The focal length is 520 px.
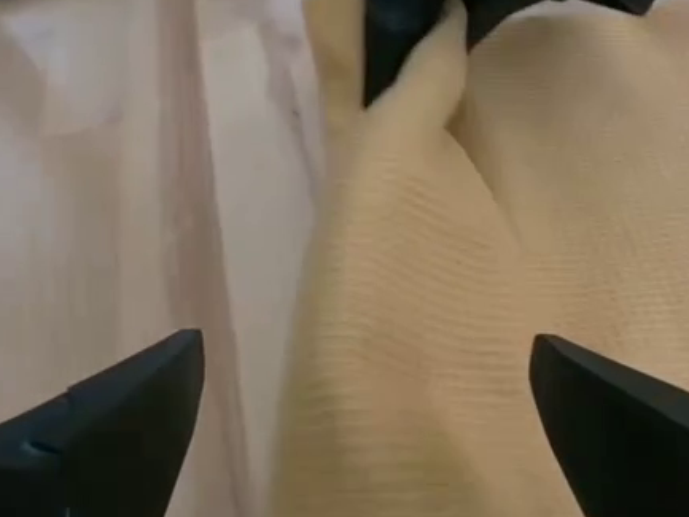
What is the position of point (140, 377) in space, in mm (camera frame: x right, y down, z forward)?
(-31, 18, 77)

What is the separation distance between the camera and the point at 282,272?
0.208 metres

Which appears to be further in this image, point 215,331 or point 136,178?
point 136,178

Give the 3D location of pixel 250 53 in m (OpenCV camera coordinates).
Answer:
(-0.054, -0.116, 0.290)

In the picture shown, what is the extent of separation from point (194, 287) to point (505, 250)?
0.401 feet

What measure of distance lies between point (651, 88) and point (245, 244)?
0.635ft

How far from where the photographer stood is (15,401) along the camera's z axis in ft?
0.622

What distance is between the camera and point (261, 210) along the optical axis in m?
0.227

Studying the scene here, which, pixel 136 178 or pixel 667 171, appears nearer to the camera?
pixel 667 171

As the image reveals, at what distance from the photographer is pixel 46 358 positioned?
19.8 centimetres

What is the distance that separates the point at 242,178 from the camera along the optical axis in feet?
0.783

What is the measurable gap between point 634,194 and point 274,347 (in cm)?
15.3

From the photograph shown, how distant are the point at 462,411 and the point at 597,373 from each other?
7.0cm

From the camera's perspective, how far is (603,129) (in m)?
0.225

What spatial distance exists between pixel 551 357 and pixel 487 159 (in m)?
0.140

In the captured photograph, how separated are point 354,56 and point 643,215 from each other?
0.130 m

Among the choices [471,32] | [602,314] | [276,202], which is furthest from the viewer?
[276,202]

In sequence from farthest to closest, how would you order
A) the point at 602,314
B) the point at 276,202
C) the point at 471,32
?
the point at 276,202
the point at 471,32
the point at 602,314

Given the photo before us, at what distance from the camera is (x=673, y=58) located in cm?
24.4

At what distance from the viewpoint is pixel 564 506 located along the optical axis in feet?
0.490

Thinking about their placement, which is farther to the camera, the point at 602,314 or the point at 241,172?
the point at 241,172

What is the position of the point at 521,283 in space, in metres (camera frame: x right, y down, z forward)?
(0.063, 0.009, 0.186)

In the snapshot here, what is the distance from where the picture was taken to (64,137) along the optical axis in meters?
0.270
